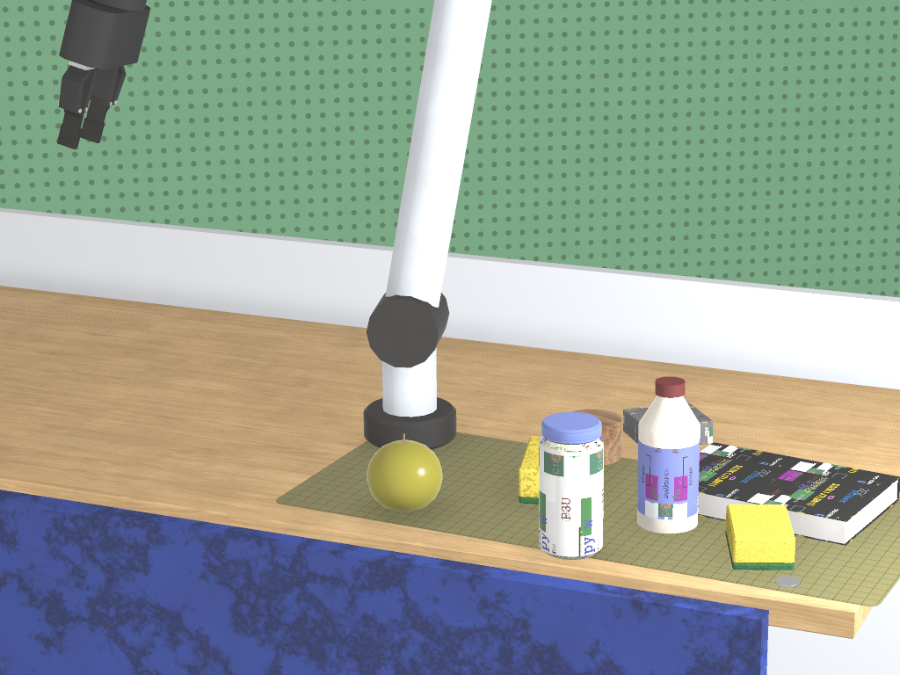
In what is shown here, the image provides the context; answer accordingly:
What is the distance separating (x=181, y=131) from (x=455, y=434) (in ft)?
7.375

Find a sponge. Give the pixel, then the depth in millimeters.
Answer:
(759, 537), 2161 millimeters

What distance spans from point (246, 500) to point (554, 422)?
0.378m

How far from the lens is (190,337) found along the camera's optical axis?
2.941 metres

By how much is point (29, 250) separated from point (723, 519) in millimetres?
1273

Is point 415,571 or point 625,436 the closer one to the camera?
point 415,571

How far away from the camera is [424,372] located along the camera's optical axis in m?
2.502

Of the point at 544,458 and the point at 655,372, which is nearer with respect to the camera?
the point at 544,458

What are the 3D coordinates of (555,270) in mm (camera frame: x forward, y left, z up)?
(2844, -135, 86)

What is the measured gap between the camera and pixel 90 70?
2.436m

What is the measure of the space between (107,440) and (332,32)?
87.54 inches

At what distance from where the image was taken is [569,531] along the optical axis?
2.183 meters

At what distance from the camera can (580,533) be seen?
7.168 ft

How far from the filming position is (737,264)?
194.02 inches

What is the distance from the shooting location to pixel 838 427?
257.0 cm

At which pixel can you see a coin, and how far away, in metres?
[787, 581], 2.137 metres

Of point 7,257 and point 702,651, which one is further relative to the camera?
point 7,257

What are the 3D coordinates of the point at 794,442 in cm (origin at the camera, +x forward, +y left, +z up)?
(252.2, -39.0, -11.9)

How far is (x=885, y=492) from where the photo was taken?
2.311 m
